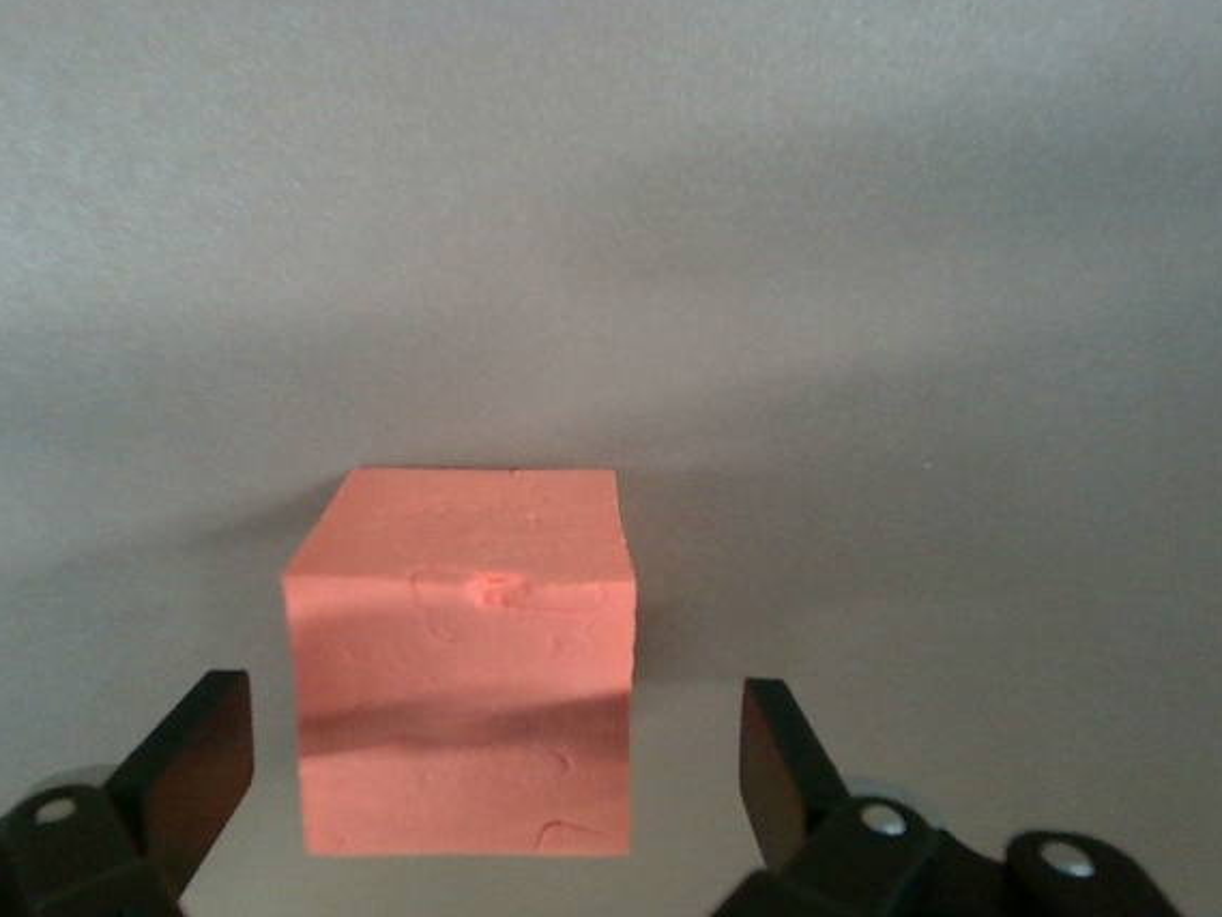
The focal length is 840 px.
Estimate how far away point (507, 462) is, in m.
0.20
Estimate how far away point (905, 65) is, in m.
0.17
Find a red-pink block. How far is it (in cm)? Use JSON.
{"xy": [460, 600], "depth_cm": 14.0}
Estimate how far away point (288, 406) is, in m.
0.19
